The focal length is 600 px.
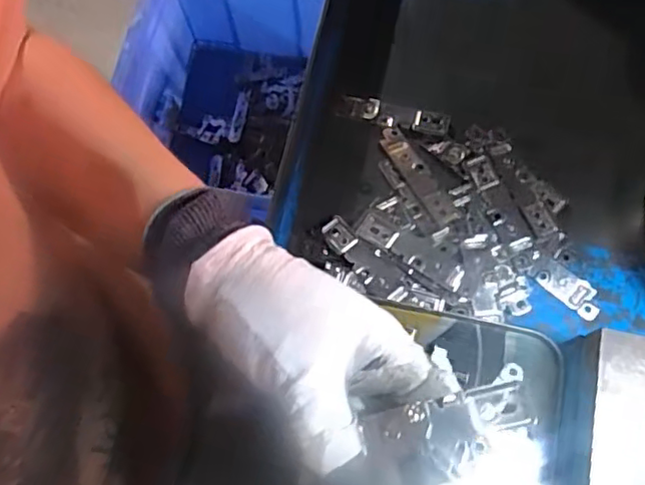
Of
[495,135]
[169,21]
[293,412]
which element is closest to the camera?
[293,412]

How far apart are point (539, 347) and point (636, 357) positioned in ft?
0.184

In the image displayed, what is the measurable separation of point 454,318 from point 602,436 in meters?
0.098

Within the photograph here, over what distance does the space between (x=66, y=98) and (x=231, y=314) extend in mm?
167

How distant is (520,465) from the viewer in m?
0.320

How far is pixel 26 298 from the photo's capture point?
0.269m

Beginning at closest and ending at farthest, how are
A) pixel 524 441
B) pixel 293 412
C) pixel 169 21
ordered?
pixel 293 412 → pixel 524 441 → pixel 169 21

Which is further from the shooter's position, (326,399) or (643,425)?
(643,425)

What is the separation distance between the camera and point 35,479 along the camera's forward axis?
28.0cm

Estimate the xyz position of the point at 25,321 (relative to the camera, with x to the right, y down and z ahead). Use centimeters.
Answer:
(-13.3, 3.5, 26.8)

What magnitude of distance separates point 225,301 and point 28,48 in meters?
0.201

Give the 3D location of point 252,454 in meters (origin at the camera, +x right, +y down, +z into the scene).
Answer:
(-0.040, 0.121, 0.341)

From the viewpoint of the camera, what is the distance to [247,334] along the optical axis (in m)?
0.255

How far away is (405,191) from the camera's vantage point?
16.98 inches

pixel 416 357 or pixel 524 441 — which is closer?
pixel 416 357

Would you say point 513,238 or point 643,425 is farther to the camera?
point 513,238

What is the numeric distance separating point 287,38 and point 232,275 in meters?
0.854

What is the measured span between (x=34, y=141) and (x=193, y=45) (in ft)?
2.461

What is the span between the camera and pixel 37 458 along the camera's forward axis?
0.277 metres

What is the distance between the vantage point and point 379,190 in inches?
17.30

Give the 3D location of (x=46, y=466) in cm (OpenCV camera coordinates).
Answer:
(-13.2, 10.7, 28.6)

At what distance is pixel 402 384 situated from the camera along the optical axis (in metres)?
0.264

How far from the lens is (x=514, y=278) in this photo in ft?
1.329
